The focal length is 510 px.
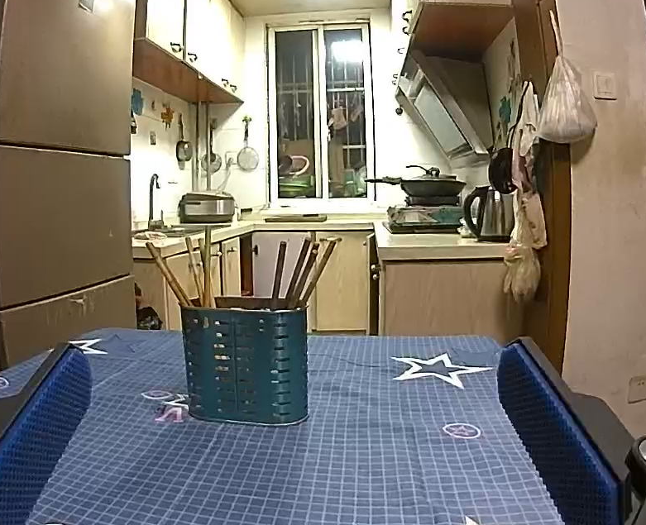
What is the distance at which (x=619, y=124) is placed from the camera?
1366 millimetres

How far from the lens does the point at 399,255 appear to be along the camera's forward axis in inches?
69.24

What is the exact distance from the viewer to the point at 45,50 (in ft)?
3.190

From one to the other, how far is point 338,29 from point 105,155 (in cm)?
287.1

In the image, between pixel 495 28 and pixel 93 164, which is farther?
pixel 495 28

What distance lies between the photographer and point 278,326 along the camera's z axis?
55.7 cm

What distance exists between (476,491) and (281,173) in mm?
3572

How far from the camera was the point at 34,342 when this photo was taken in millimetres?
1005

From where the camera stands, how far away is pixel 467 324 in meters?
1.777

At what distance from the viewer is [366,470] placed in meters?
0.467

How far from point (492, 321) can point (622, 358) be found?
1.643ft

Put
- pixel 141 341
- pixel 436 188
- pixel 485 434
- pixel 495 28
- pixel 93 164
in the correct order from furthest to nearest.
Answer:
1. pixel 436 188
2. pixel 495 28
3. pixel 93 164
4. pixel 141 341
5. pixel 485 434

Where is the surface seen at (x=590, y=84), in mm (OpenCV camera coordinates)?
(841, -521, 1358)

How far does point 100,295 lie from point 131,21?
2.682ft

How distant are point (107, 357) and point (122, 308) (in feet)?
2.051

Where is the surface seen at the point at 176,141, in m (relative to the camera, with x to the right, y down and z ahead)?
(-1.003, -0.816, 3.325)

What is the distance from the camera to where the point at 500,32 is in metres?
1.946

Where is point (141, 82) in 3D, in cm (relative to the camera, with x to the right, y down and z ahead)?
(-106.5, -104.0, 271.6)

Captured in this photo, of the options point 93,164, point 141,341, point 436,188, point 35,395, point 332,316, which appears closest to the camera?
point 35,395

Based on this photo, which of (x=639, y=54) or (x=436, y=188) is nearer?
(x=639, y=54)

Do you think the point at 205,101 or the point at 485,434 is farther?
the point at 205,101

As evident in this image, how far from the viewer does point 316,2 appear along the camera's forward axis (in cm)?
332.2

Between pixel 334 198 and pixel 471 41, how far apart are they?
6.258 ft
